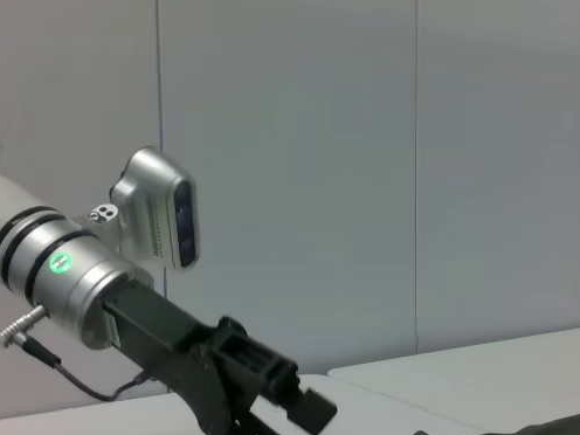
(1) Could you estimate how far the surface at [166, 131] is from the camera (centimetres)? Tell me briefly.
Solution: Approximately 84.9cm.
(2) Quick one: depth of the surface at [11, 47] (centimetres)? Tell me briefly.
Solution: About 76.2cm from the camera.
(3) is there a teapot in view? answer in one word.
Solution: no
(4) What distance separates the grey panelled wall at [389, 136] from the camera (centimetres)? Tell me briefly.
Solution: About 101.9cm from the camera.
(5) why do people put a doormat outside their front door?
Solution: so people can wipe dirt off their shoes before coming in.
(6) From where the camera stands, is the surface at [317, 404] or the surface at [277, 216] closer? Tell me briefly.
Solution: Should be the surface at [317, 404].
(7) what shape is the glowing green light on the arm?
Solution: a round ring
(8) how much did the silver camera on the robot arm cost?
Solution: can't tell from the photo
